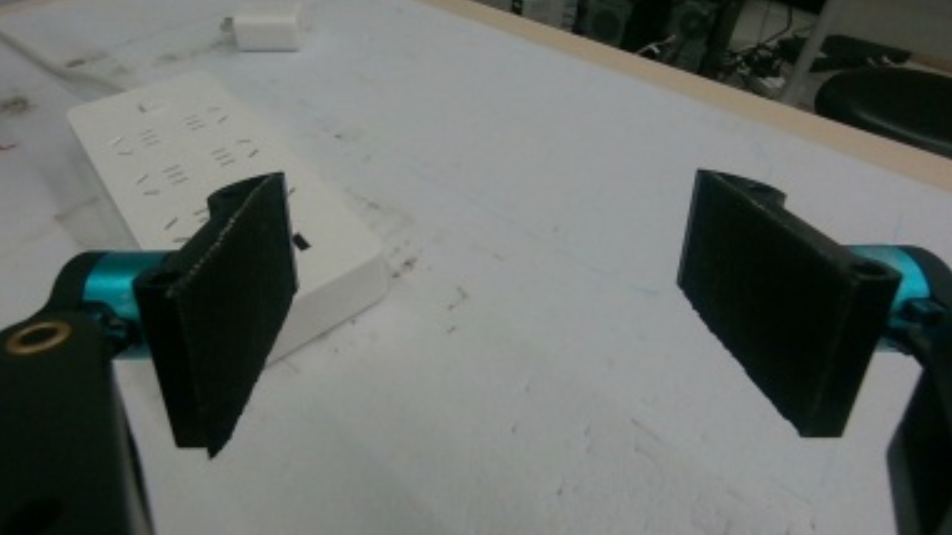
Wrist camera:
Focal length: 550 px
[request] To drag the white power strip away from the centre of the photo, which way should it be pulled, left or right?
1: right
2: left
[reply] 2
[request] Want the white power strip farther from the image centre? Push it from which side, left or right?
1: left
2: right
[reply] 2
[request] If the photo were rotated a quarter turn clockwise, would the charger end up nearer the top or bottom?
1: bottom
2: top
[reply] 2
